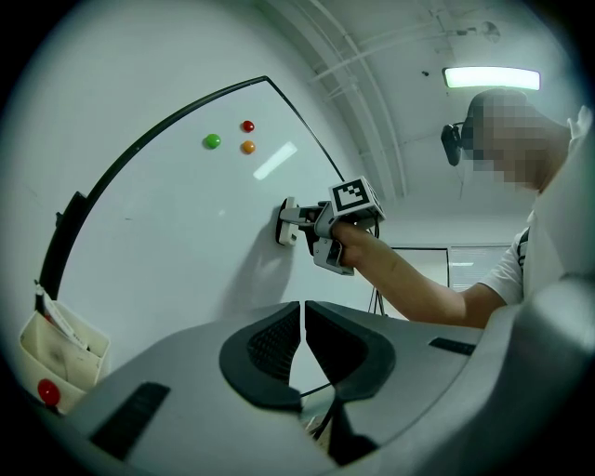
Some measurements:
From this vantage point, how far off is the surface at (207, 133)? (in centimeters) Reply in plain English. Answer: The camera sees the surface at (207, 133) at a depth of 21.5 cm.
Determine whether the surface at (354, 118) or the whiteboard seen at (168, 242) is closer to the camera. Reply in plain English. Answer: In the comparison between the surface at (354, 118) and the whiteboard seen at (168, 242), the closer to the camera is the whiteboard seen at (168, 242).
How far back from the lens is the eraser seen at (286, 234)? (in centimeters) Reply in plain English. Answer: The eraser seen at (286, 234) has a depth from the camera of 30.2 cm.
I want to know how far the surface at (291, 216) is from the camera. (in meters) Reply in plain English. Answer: In this image, the depth of the surface at (291, 216) is roughly 0.284 m.
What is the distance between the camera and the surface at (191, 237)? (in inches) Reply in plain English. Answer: The surface at (191, 237) is at a depth of 8.0 in.
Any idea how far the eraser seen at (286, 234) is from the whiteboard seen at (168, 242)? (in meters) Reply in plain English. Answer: The estimated distance from the whiteboard seen at (168, 242) to the eraser seen at (286, 234) is 0.220 m.
